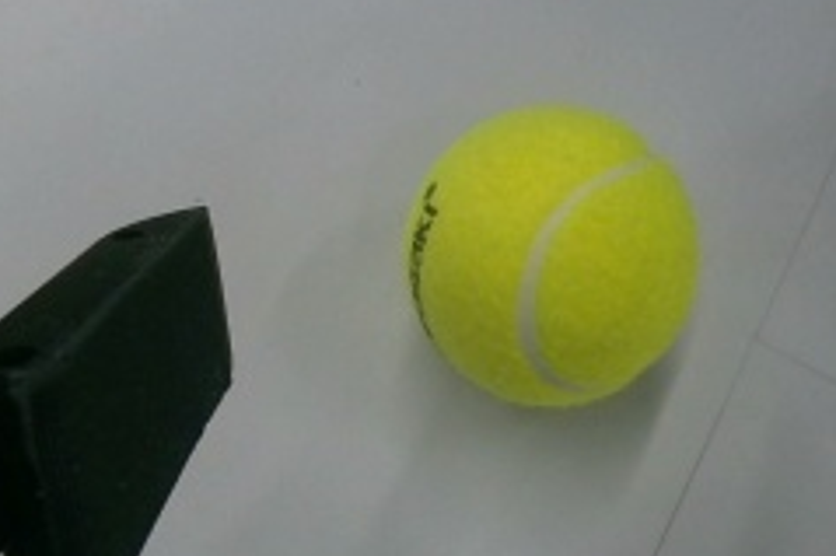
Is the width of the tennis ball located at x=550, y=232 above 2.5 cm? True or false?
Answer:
true
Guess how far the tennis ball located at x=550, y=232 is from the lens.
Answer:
I'd say 5.6 in.
